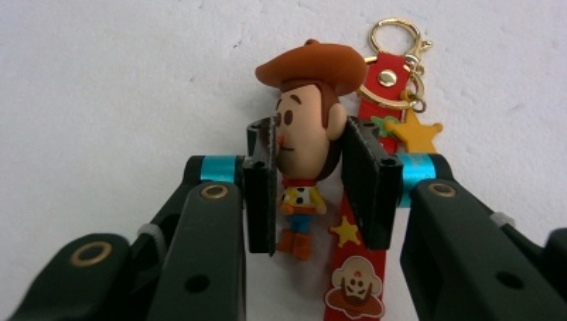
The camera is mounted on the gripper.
Distance of the cowboy figure keychain located at (304, 150) from the lens? -> About 9.7cm.
Find the real distance, not the image one, between the cowboy figure keychain located at (304, 150) and the spot at pixel (547, 82). -> About 12.0cm.
Which is nearer to the camera, would you say: the spot at pixel (187, 82) or the spot at pixel (260, 306)? -> The spot at pixel (260, 306).
What's the length of the vector from the spot at pixel (417, 16) to the spot at pixel (260, 306)? -> About 14.2cm.
Compute the depth of the spot at pixel (126, 122) in camera coordinates. -> About 12.3cm.
